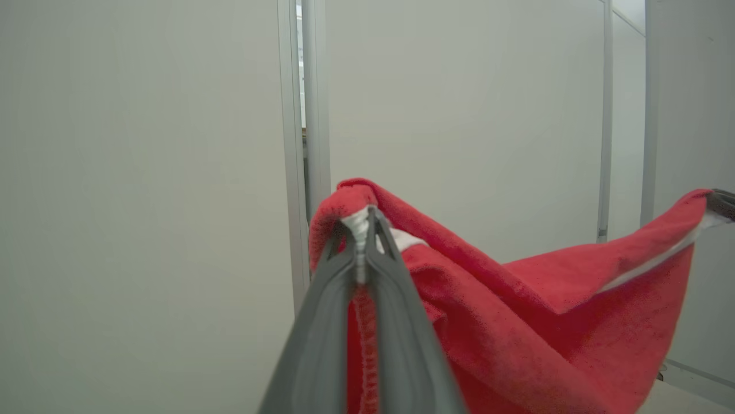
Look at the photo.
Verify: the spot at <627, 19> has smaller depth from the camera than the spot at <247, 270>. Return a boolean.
False
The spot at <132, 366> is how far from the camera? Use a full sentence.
The scene depth at the spot at <132, 366> is 14.1 inches.
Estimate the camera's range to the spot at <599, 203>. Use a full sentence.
The camera sees the spot at <599, 203> at a depth of 38.1 inches.
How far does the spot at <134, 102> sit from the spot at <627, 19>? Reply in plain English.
Straight-line distance, the spot at <627, 19> to the spot at <134, 102>: 54.9 inches.
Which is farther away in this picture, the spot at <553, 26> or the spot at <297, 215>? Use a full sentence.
Of the spot at <553, 26> and the spot at <297, 215>, the one sitting further away is the spot at <553, 26>.
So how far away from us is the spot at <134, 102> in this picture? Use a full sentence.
Measured from the camera, the spot at <134, 102> is 13.4 inches away.
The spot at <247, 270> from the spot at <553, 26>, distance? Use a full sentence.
The spot at <553, 26> lies at a distance from the spot at <247, 270> of about 37.1 inches.
